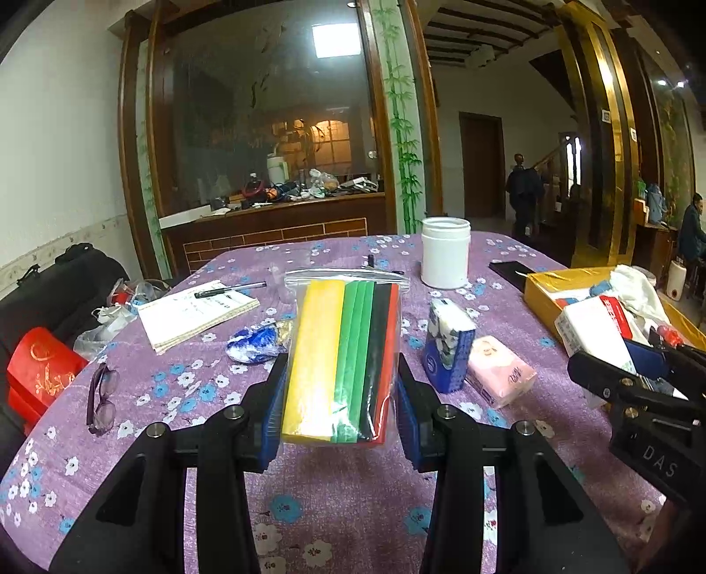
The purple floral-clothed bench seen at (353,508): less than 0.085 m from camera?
No
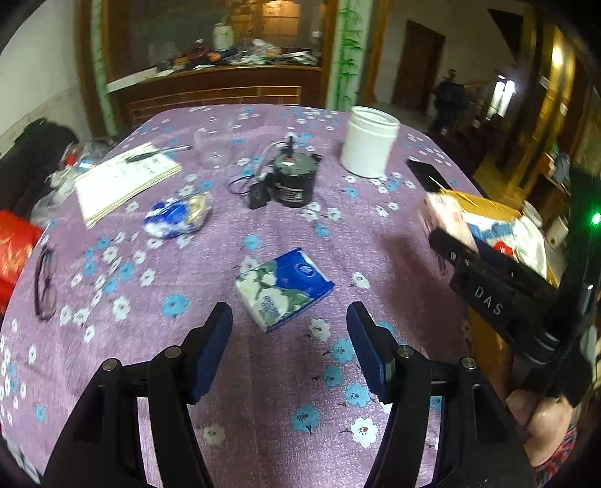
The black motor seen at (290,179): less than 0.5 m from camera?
Yes
